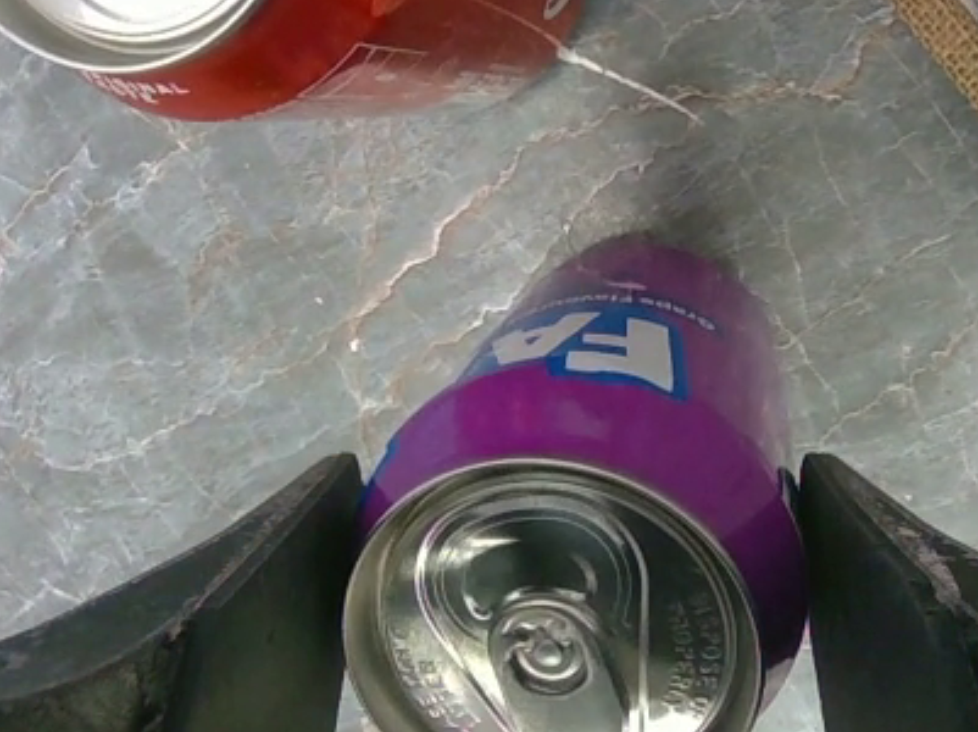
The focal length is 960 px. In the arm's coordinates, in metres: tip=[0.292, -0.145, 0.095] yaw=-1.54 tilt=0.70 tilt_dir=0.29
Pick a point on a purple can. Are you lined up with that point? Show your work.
Purple can: at (576, 599)
Where the gripper would land if lowered vertically: (654, 364)
Error right in the image ≈ 0.008 m, after correcting for the viewing angle (in raw pixels, the point is left of the landing spot)
Error up in the image ≈ -0.002 m
Image right, in the arm's axes = (cos(yaw), sin(yaw)) = (cos(-1.54), sin(-1.54)) = (0.031, -1.000)
Image up, in the arm's axes = (-sin(yaw), cos(yaw)) = (1.000, 0.031)
Move = error right × image right + error up × image up = 0.008 × (0.031, -1.000) + (-0.002) × (1.000, 0.031) = (-0.002, -0.008) m
Goal = tip + move = (0.292, -0.145) + (-0.002, -0.008) = (0.290, -0.153) m
Distance to move = √((-0.002)² + (-0.008)²) = 0.008 m
Lined up (within 0.02 m)? 0.008 < 0.02, so yes
